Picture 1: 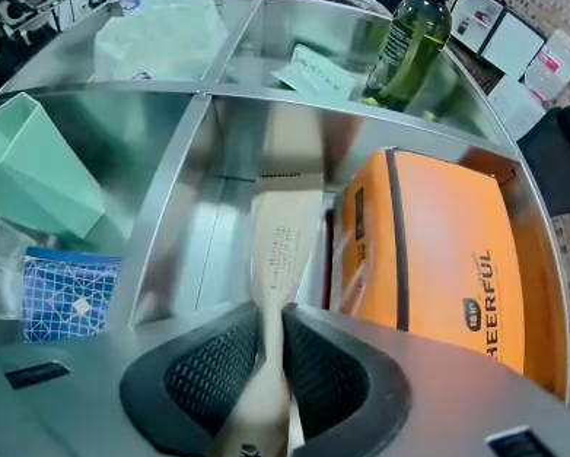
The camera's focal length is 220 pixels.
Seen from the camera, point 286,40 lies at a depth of 25.7 centimeters.
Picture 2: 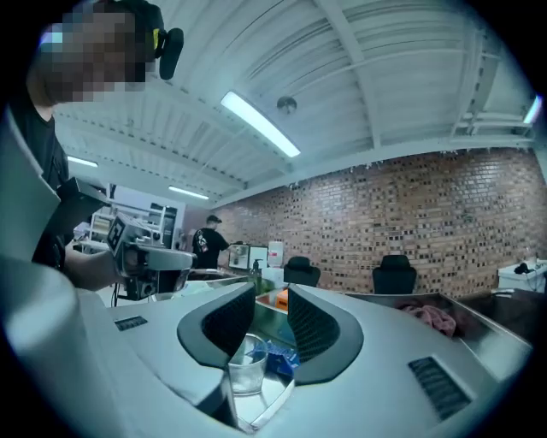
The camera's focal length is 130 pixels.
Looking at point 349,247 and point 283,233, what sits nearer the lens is point 349,247.
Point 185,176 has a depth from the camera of 512.1 centimeters.
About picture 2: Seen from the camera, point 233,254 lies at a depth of 364.5 centimeters.
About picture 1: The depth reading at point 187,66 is 19.2 centimeters.
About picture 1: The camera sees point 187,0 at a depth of 14.5 centimeters.
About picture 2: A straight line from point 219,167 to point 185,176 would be 211.3 centimeters long.
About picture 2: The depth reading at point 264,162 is 389.6 centimeters.
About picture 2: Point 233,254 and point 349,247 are 298.8 centimeters apart.
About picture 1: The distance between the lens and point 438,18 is 15.2 centimeters.
